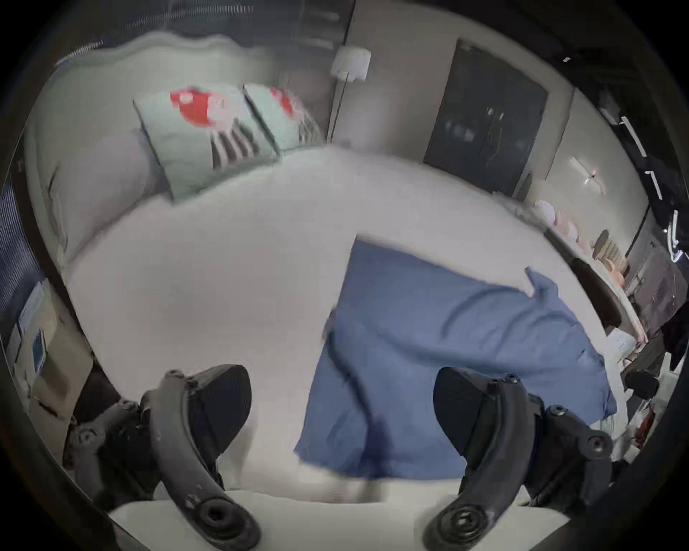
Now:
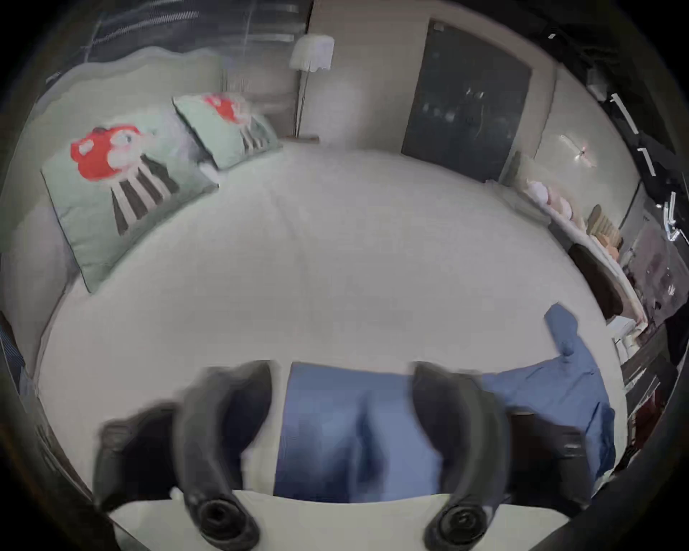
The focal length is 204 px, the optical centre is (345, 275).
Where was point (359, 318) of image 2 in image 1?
[393, 225]
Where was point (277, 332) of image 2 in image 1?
[346, 221]
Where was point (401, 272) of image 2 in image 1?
[418, 214]
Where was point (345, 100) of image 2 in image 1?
[375, 111]
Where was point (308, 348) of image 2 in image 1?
[364, 229]
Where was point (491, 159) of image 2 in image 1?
[505, 177]
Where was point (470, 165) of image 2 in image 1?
[485, 182]
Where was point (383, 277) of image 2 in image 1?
[406, 213]
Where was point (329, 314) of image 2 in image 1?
[376, 220]
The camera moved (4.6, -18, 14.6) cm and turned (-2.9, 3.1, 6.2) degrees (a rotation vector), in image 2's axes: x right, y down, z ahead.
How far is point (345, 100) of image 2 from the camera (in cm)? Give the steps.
Same point in image 1: (375, 111)
Lens distortion: too large to triangulate
Estimated depth ≈ 181.7 cm
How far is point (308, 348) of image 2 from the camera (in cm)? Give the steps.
Same point in image 1: (364, 229)
Lens distortion: small
Corrected for the turn = (364, 229) rotated by (2.9, -3.1, -6.2) degrees = (347, 217)
Shift in y = 217 − 348 = -131 px
Pixels from centre = 217 − 275 = -58 px
Depth = (focal length × move down − pixels from centre × move ahead) / shift = (204 × (-18) − (-58) × 14.6) / (-131) = (-3672 − (-846.8)) / (-131) = -2825.2 / (-131) = 21.6 cm
